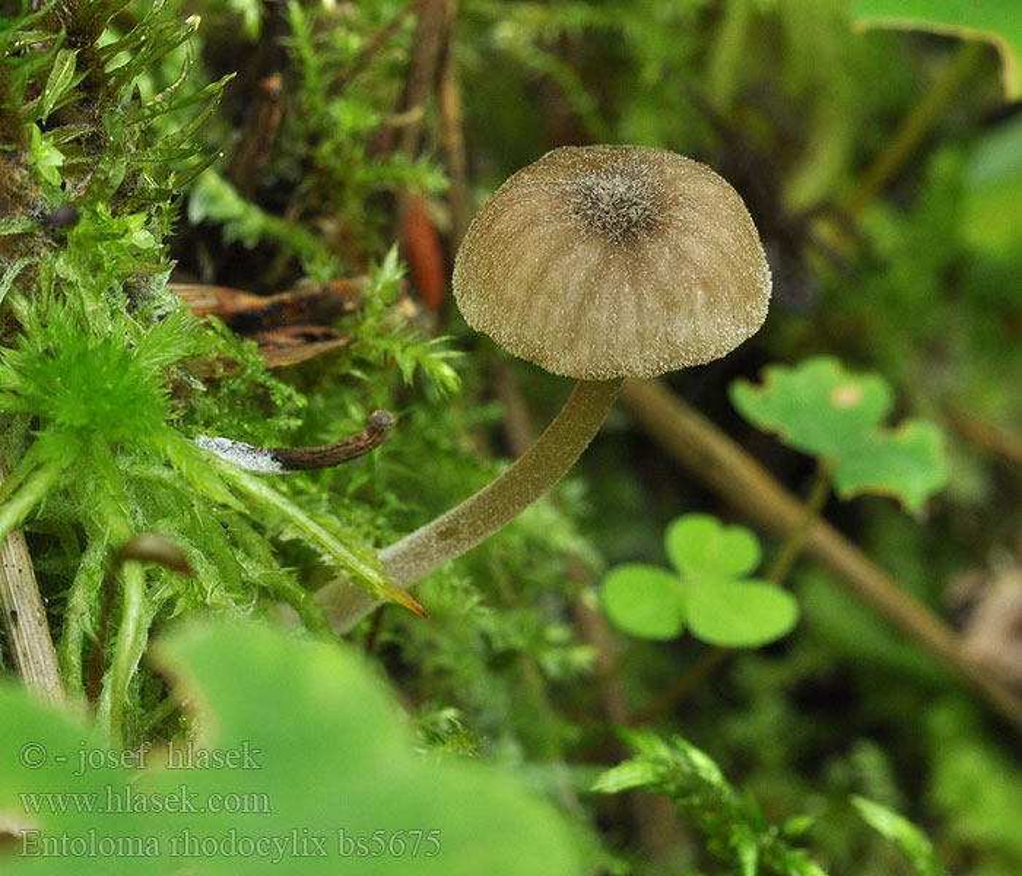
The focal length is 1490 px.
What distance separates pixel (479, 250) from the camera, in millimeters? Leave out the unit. 51
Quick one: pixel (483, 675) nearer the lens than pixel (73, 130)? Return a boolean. false
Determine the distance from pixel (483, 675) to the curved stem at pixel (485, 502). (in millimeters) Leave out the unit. 19
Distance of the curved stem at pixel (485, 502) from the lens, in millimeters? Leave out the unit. 55
